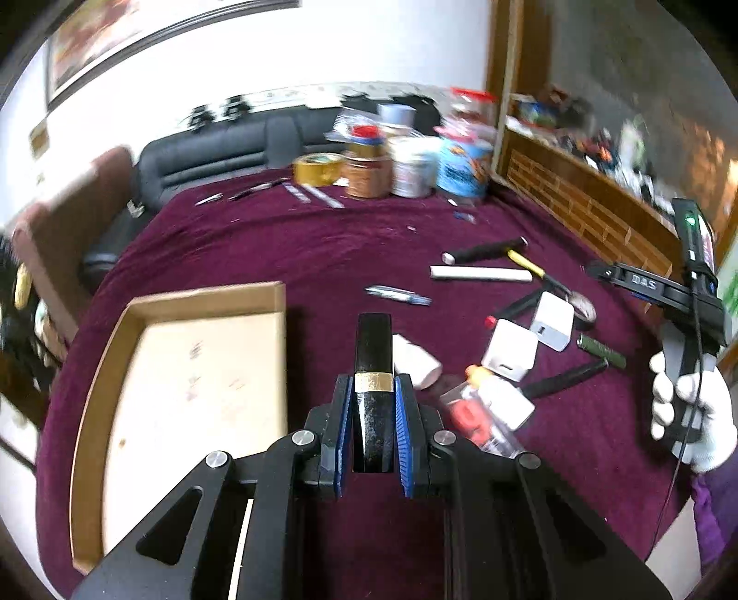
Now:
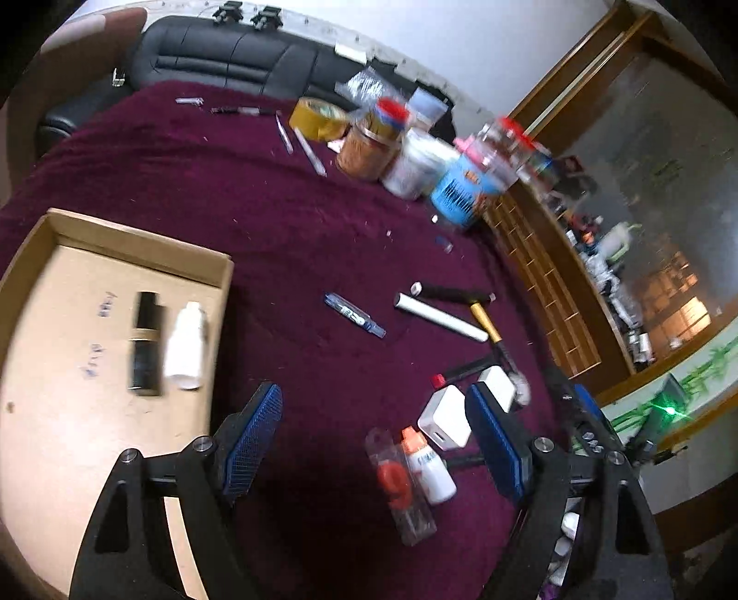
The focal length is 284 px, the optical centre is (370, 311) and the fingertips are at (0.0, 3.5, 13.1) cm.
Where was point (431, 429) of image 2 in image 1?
[496, 363]
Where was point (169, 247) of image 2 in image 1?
[229, 293]
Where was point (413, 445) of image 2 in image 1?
[479, 379]
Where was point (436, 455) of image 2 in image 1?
[507, 384]
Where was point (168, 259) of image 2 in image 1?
[233, 303]
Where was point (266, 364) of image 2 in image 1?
[328, 353]
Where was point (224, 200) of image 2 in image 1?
[263, 256]
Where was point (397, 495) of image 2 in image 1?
[474, 427]
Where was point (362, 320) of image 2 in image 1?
[405, 297]
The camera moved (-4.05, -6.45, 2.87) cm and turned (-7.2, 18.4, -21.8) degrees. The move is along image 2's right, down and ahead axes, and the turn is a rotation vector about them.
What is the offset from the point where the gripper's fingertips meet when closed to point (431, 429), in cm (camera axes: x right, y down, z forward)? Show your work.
Match in image 1: (496, 363)
Lens distortion: small
With the camera's turn undone = (496, 363) rotated by (7.2, -18.4, 21.8) degrees = (379, 348)
Parallax in y = 348 − 429 = -81 px
Pixels from centre = 348 − 311 = 37 px
Depth = (focal length × move down − pixels from centre × move ahead) ÷ parallax = (284 × (-6.45) − 37 × 2.87) ÷ (-81) = (-1831.8 − 106.19) ÷ (-81) = -1937.99 ÷ (-81) = 23.9 cm
Right of the camera ≈ 5.6 cm
Down from the camera ≈ 10.7 cm
Offset = (right, down, depth) − fingertips = (5.6, 10.7, 23.9) − (0.0, 3.5, 13.1) = (5.6, 7.2, 10.8) cm
Is that point where the fingertips would close? no
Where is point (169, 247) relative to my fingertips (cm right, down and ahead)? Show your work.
Match in image 1: (229, 293)
Lens distortion: significant, but it mostly cancels in the depth
With the camera's turn undone = (229, 293) rotated by (7.2, -18.4, 21.8) degrees = (115, 161)
Parallax in y = 161 − 247 = -86 px
Pixels from centre = 161 − 311 = -150 px
Depth = (focal length × move down − pixels from centre × move ahead) ÷ parallax = (284 × (-6.45) − (-150) × 2.87) ÷ (-86) = (-1831.8 − (-430.5)) ÷ (-86) = -1401.3 ÷ (-86) = 16.3 cm
Right of the camera ≈ -14.5 cm
Down from the camera ≈ -4.7 cm
Offset = (right, down, depth) − fingertips = (-14.5, -4.7, 16.3) − (0.0, 3.5, 13.1) = (-14.5, -8.2, 3.2) cm
Is that point where the fingertips would close? no
